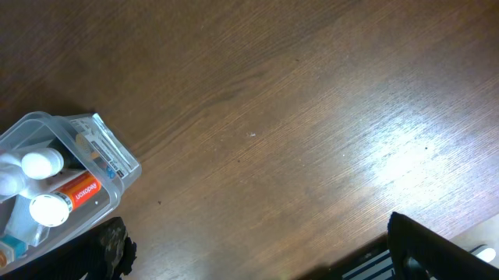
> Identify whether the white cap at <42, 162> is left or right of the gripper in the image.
Left
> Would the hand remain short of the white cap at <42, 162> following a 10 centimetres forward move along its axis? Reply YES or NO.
YES
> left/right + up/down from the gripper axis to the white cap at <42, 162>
20.7 centimetres left and 5.6 centimetres down
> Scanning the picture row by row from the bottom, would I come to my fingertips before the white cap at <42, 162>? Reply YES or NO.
YES
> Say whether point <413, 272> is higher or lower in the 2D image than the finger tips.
Lower
